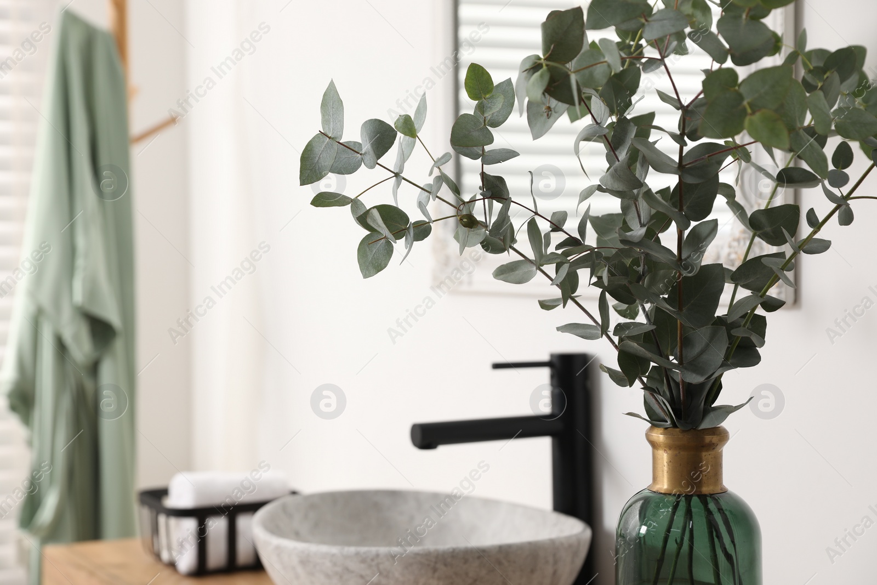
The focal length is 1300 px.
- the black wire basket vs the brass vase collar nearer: the brass vase collar
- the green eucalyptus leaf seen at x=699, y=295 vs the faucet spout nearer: the green eucalyptus leaf
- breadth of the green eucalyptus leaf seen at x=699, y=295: 37 mm
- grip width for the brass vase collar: 58 mm
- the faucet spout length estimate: 172 mm
